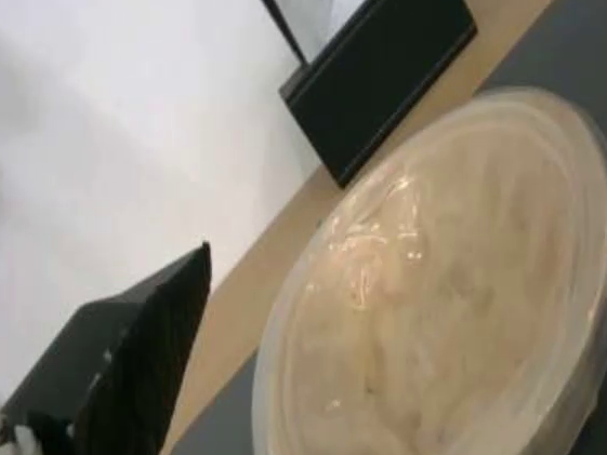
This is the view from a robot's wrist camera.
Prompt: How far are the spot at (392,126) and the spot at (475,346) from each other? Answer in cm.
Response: Going straight from the spot at (392,126) to the spot at (475,346) covers 36.3 centimetres.

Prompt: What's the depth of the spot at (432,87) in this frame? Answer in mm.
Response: In this image, the depth of the spot at (432,87) is roughly 551 millimetres.

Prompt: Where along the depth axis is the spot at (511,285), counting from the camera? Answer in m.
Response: The spot at (511,285) has a depth from the camera of 0.209 metres.

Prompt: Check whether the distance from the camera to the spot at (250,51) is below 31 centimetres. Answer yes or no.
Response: No

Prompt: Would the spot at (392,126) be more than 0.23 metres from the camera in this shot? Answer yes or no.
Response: Yes

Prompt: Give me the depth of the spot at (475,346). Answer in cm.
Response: Seen from the camera, the spot at (475,346) lies at a depth of 21.4 centimetres.

